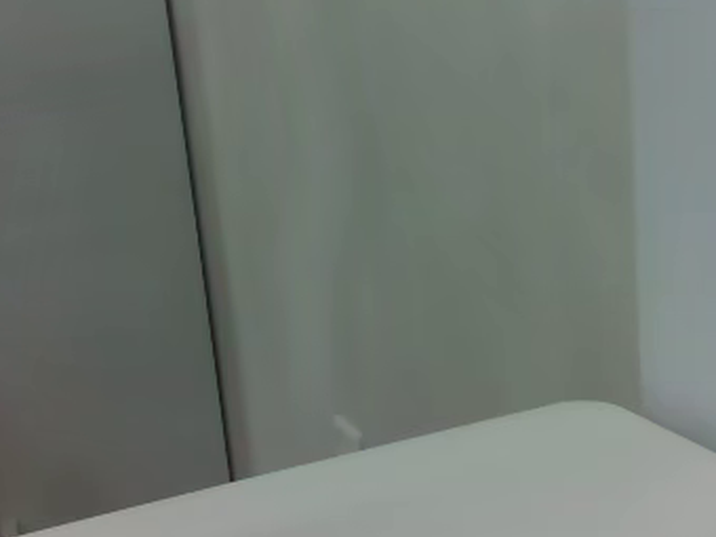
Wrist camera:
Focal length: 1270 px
**Depth-wise, the surface at (550, 264) or the surface at (112, 468): which comes first? Return JSON.**
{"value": "surface at (550, 264)"}

**I'm trying to figure out if the surface at (319, 432) or the surface at (485, 85) is closer to the camera. Which? Return JSON.**
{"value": "surface at (485, 85)"}

**How far is the surface at (28, 173) from me, looking through this camera? Give it in centimetres. Return JSON.**
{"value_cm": 181.2}

**Of the two, the surface at (468, 146) and the surface at (544, 3), which is closest to the camera? Return JSON.**
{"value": "surface at (544, 3)"}

**Using depth, how far is the surface at (468, 146) from the surface at (28, 173)? Give it in centimetres. Return JSON.**
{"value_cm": 86.5}

